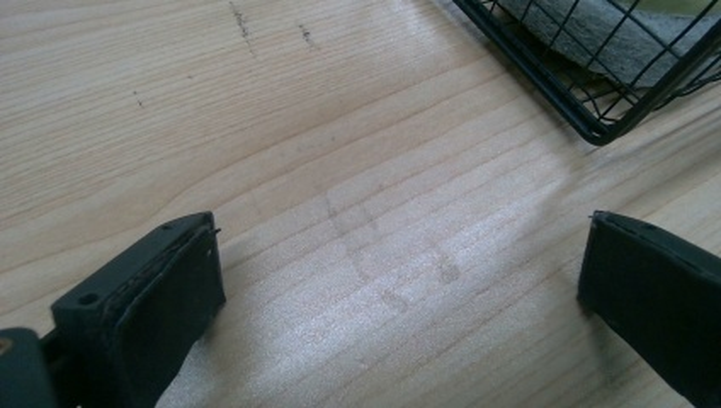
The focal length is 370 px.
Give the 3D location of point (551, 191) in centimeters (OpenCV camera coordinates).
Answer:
(5.7, -0.4, 11.0)

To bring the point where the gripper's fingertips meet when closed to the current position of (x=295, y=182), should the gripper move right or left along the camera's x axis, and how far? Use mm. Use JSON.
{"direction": "left", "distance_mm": 30}

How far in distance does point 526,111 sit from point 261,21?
0.107 meters

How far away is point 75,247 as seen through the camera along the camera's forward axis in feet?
0.345

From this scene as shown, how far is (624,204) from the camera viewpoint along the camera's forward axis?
0.354ft

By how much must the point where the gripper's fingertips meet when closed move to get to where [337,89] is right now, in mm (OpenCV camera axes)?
(-18, -48, 17)

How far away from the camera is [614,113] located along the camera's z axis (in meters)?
0.123

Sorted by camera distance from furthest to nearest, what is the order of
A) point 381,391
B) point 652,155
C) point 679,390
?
point 652,155, point 381,391, point 679,390

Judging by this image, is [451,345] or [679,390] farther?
[451,345]

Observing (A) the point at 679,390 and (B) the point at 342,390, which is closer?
(A) the point at 679,390

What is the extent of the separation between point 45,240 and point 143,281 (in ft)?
0.233

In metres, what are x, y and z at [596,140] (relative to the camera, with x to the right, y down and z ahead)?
(0.070, -0.019, 0.109)

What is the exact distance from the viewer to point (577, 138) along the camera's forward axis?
119 mm

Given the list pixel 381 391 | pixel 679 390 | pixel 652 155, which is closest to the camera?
pixel 679 390

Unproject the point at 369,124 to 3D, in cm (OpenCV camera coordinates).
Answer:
(0.3, -2.6, 12.3)

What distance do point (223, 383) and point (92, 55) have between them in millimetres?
133

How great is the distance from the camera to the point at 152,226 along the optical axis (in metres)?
0.108

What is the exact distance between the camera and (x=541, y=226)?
10.5cm

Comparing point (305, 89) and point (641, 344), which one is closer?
point (641, 344)

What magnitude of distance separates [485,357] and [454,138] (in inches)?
2.60

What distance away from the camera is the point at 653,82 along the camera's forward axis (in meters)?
0.109

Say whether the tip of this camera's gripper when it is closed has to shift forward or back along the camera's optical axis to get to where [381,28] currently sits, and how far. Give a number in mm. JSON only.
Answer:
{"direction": "forward", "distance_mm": 31}

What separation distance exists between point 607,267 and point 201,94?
132 mm

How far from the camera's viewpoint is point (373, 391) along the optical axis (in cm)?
8.7

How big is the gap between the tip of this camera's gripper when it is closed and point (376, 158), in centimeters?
2.2

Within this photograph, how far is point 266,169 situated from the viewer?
116 millimetres

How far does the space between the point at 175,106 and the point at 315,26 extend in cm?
6.1
